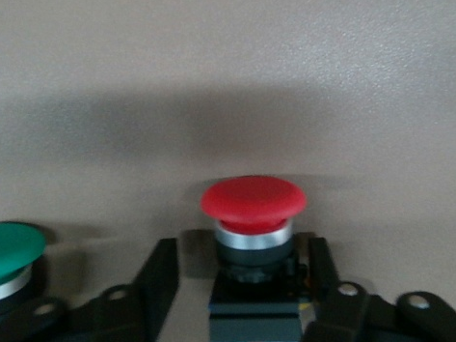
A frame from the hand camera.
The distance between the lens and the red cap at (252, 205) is 0.14 m.
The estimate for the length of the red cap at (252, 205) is 0.04 m.
